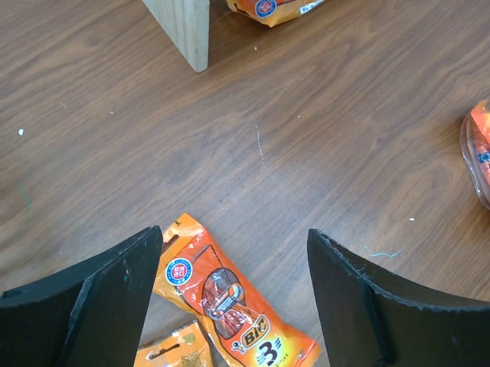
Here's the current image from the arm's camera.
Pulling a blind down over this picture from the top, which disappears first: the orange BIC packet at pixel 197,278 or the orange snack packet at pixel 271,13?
the orange snack packet
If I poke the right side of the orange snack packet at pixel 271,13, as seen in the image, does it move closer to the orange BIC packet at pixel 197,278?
yes
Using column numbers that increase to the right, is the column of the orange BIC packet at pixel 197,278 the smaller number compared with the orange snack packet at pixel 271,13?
yes
